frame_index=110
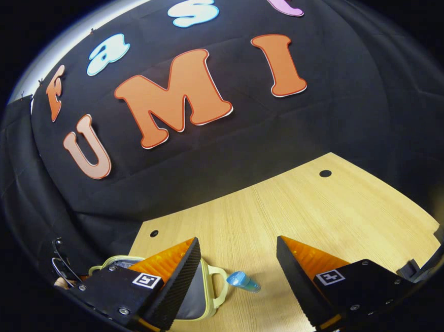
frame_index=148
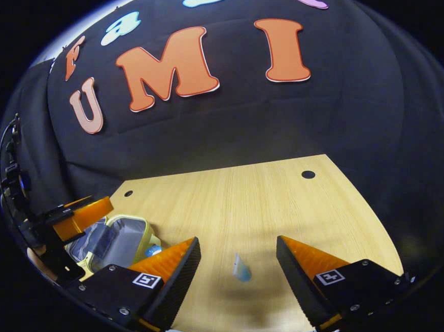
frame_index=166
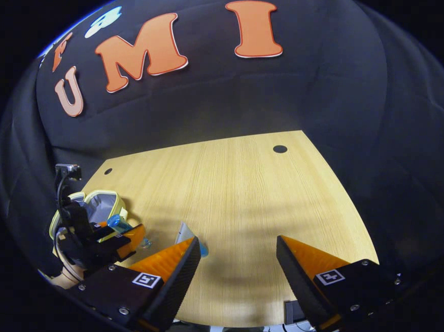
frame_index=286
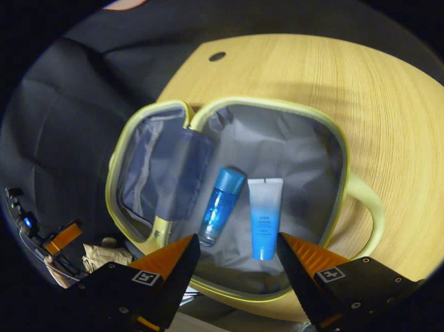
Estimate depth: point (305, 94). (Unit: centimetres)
About 24.4 cm from the camera.
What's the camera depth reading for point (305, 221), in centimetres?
The depth is 17.5 cm.
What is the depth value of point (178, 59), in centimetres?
About 51.8 cm.
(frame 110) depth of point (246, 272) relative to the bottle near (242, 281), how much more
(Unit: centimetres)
About 11.9 cm.
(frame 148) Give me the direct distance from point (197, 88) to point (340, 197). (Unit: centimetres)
Straight line: 61.1 cm.
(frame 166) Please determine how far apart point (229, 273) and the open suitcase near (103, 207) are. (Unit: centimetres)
Roughly 50.2 cm in a straight line.
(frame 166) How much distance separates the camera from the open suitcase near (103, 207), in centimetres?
The open suitcase near (103, 207) sits about 46.6 cm away.
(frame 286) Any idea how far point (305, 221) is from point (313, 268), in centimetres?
It comes to 11.2 cm.
